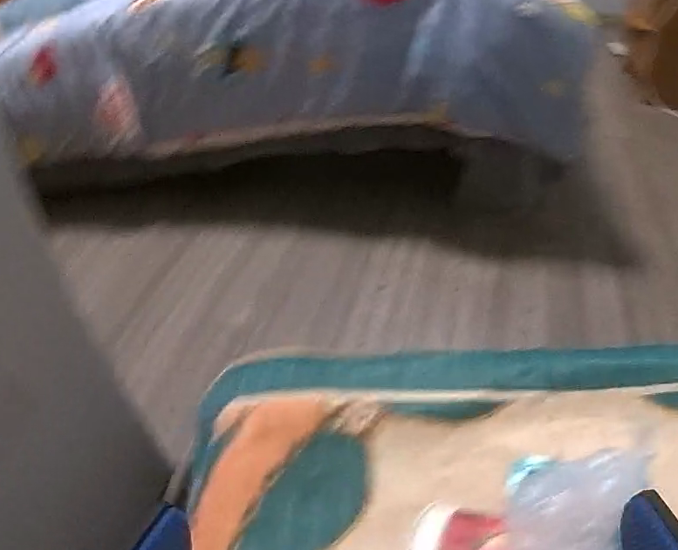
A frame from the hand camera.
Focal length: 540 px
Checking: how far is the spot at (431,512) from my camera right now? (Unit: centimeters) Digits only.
29.8
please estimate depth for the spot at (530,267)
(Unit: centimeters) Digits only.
87.0
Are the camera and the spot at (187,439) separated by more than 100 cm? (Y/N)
N
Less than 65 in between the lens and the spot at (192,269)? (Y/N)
Y
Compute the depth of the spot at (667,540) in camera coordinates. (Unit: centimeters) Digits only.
7.5
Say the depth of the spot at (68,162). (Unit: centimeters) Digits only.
123.6
